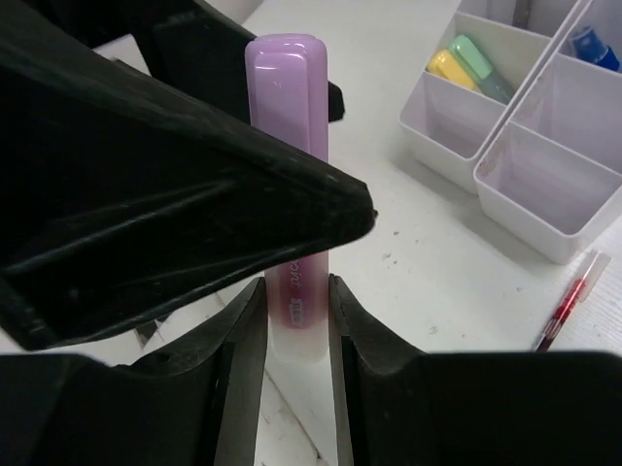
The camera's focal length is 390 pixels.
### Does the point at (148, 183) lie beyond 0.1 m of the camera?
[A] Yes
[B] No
B

